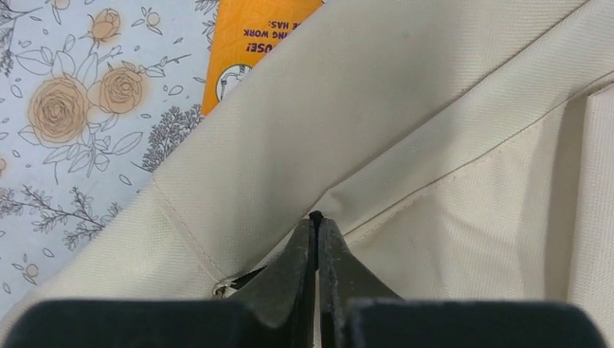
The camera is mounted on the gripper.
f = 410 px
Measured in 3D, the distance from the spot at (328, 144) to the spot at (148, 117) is 117 mm.
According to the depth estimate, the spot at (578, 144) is 159 mm from the camera.
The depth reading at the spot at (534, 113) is 161 mm.
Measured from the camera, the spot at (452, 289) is 166 mm away.
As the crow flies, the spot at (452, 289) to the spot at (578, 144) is 77 mm.
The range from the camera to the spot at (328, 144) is 165 mm.
